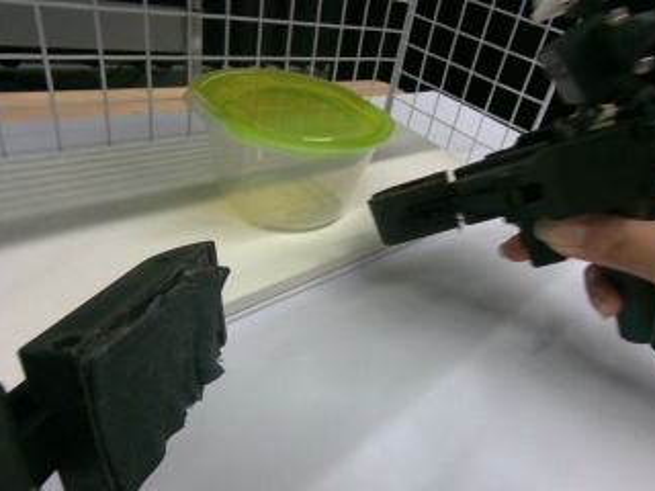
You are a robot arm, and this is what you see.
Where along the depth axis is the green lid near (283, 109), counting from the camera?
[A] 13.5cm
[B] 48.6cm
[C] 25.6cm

[C]

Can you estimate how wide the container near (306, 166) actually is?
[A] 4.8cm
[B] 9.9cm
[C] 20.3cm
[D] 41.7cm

[B]

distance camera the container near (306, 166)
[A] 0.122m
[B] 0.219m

[B]

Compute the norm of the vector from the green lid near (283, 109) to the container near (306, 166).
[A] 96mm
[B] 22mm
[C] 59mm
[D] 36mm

[C]

